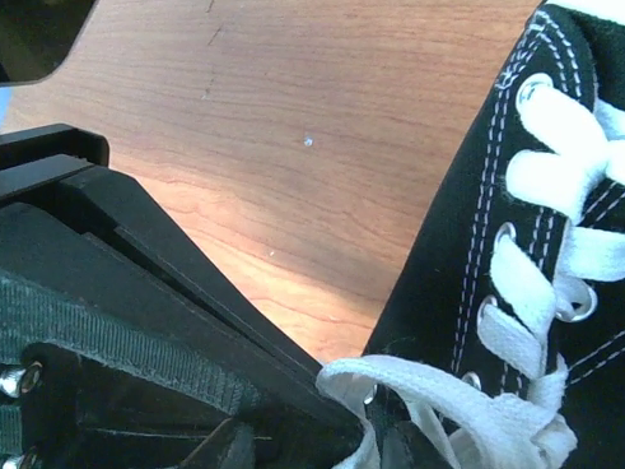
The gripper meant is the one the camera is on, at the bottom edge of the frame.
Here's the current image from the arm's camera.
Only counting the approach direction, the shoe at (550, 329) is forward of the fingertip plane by 13 millimetres.
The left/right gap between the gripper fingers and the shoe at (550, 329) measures 45 millimetres to the right.
